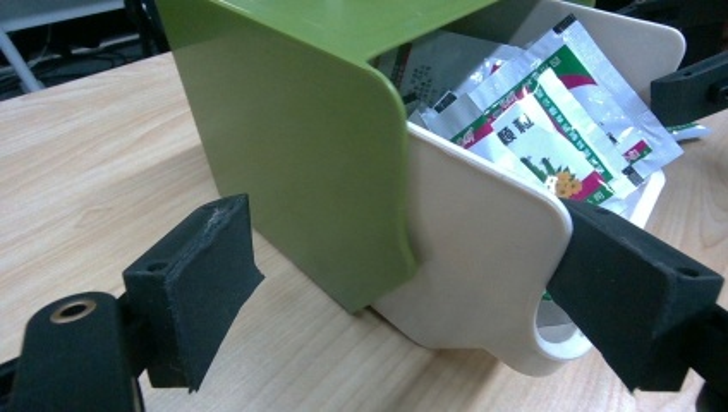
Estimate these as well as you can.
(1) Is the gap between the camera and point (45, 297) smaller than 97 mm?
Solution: no
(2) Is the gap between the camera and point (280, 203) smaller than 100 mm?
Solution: no
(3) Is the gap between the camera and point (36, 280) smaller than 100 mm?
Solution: no
